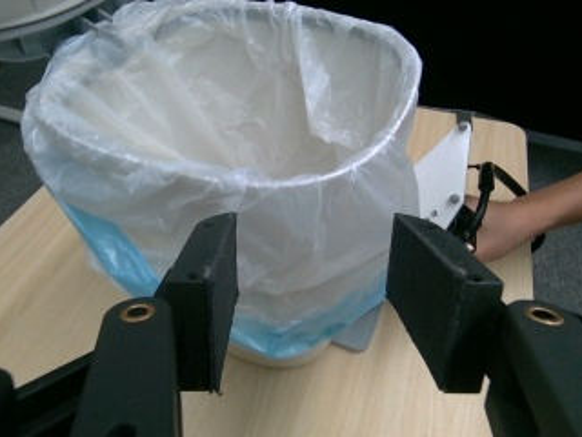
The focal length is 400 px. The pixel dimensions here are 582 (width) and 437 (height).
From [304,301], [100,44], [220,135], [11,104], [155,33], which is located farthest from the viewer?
[11,104]

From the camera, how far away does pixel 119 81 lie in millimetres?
262

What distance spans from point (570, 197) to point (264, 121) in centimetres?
29.7

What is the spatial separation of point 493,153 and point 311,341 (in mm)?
426

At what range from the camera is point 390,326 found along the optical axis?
0.38 m

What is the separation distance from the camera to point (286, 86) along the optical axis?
318mm

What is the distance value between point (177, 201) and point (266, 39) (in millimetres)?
179

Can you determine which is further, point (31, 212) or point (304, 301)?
point (31, 212)

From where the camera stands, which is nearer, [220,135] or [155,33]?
[155,33]

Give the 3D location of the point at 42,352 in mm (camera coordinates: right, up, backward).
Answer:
(-238, -128, -367)

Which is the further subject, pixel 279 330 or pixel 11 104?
pixel 11 104

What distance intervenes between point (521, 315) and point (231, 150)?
33.1cm

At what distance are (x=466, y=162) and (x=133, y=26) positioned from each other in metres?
0.25

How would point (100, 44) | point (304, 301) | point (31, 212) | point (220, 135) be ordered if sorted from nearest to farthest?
point (304, 301)
point (100, 44)
point (220, 135)
point (31, 212)

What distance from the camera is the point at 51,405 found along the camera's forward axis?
0.196ft

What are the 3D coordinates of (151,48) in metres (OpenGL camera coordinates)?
(-0.099, 0.121, -0.277)

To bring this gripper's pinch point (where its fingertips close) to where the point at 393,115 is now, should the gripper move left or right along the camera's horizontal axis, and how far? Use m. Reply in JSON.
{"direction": "right", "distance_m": 0.045}

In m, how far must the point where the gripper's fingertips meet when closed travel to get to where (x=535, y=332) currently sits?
0.06

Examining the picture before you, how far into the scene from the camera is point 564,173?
4.540ft

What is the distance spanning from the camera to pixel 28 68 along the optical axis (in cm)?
210.3

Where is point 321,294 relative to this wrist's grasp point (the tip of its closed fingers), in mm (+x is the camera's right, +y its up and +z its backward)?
(9, -34, -101)

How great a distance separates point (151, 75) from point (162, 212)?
0.484ft

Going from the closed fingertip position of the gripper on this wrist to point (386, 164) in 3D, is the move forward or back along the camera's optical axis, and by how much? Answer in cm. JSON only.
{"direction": "forward", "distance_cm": 7.0}

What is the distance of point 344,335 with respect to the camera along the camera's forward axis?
0.36m

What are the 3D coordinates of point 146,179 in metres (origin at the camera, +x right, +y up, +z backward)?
(-0.065, 0.018, -0.175)

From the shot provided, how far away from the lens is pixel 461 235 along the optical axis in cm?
29.1

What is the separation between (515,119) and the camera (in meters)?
1.28
